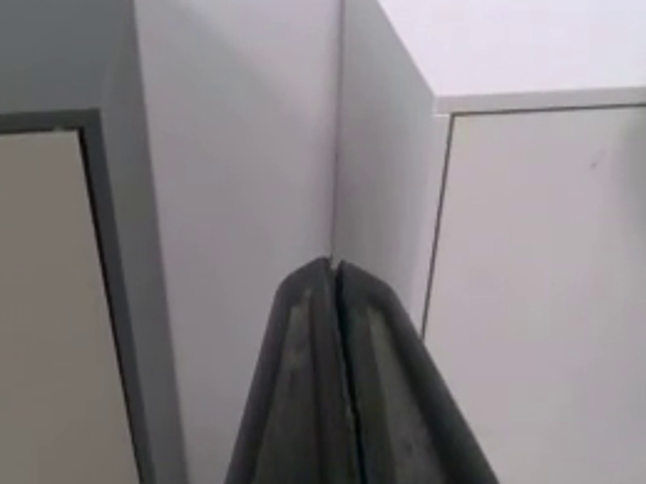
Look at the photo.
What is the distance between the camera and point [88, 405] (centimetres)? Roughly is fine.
That's 53 centimetres.
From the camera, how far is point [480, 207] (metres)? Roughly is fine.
Point [480, 207] sits about 0.48 metres away.
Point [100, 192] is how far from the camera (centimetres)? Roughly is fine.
Roughly 45 centimetres.
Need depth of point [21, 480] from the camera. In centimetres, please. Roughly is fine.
Roughly 56 centimetres.
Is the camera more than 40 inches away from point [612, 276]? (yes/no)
No
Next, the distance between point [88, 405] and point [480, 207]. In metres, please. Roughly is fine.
Around 0.29 metres.
